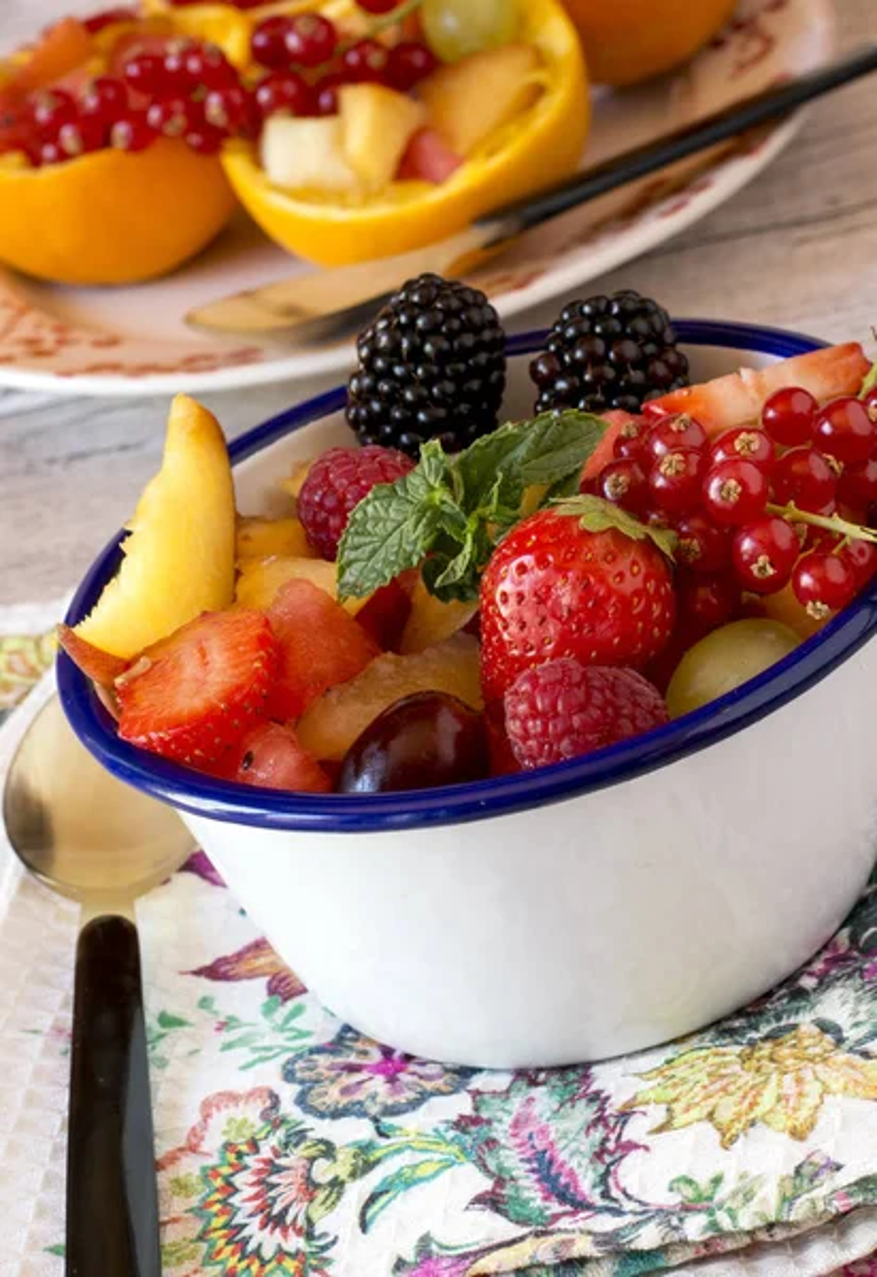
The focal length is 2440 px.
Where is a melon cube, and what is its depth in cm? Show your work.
Location: (386, 690)
Edge pixels: (299, 735), (477, 652)
Size in the image = sqrt((477 - 299)^2 + (735 - 652)^2) = 196 px
Actual size ≈ 2.8 cm
Depth = focal length * actual size / size in the image = 2440 * 2.8 / 196 = 34.9 cm
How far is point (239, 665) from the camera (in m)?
0.34
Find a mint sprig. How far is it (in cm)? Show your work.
Location: (460, 505)
Edge pixels: (339, 582), (601, 418)
Size in the image = sqrt((601 - 339)^2 + (582 - 418)^2) = 309 px
Actual size ≈ 4.5 cm
Depth = focal length * actual size / size in the image = 2440 * 4.5 / 309 = 35.5 cm
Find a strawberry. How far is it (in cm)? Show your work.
Location: (573, 592)
Edge pixels: (482, 637), (660, 552)
Size in the image = sqrt((660 - 482)^2 + (637 - 552)^2) = 197 px
Actual size ≈ 2.7 cm
Depth = focal length * actual size / size in the image = 2440 * 2.7 / 197 = 33.4 cm
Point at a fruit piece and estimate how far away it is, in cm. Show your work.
Location: (173, 541)
Edge pixels: (130, 656), (216, 420)
Size in the image = sqrt((216 - 130)^2 + (656 - 420)^2) = 251 px
Actual size ≈ 3.8 cm
Depth = focal length * actual size / size in the image = 2440 * 3.8 / 251 = 36.9 cm
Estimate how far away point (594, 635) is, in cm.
33.0
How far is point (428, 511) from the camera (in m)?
0.35
